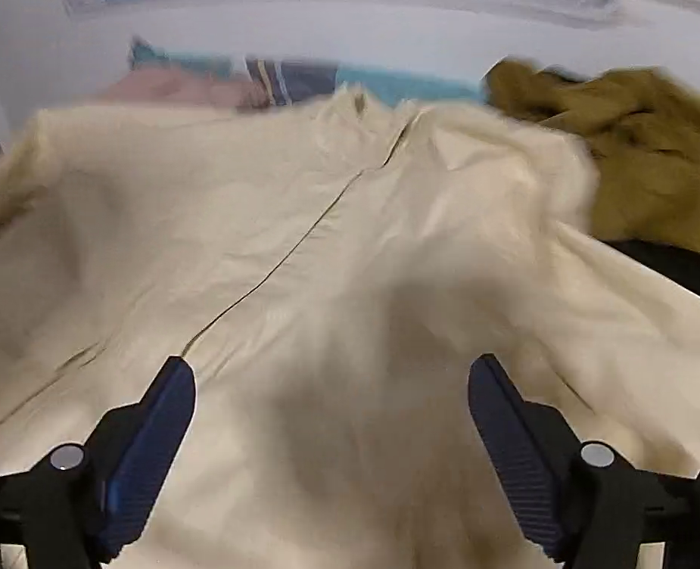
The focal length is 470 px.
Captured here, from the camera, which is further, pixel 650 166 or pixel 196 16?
pixel 196 16

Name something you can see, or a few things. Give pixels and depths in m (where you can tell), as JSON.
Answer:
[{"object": "wall", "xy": [250, 42], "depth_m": 0.570}, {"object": "cream garment", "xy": [326, 284]}]

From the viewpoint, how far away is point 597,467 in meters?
0.068

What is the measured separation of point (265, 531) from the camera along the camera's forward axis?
0.702 feet

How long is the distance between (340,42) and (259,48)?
0.429ft

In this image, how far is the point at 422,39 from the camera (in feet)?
1.513

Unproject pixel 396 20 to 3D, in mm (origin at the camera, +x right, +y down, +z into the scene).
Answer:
(55, -292, 457)

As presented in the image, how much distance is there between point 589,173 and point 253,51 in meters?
0.481

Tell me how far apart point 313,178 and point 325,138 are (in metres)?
0.059

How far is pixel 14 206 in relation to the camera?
0.396 metres

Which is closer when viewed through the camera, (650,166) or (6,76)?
(650,166)

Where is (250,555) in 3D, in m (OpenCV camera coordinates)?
(-0.048, 0.138, 0.203)

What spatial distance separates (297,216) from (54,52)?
871 mm

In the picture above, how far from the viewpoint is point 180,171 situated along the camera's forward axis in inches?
16.26

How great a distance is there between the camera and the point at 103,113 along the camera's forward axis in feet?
1.445

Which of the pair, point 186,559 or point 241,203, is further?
point 241,203

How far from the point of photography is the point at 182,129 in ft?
1.412

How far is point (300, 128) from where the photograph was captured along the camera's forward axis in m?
0.440
